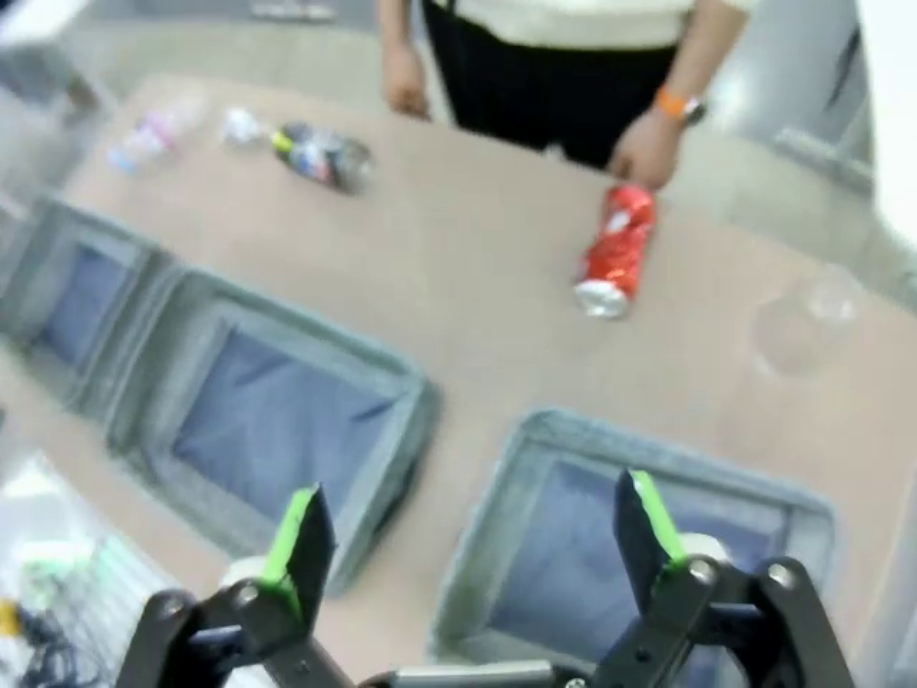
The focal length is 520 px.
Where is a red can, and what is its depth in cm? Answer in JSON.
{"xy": [606, 290], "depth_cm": 44.4}
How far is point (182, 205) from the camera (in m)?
0.604
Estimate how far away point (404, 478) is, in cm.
44.3
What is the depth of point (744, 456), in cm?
42.1
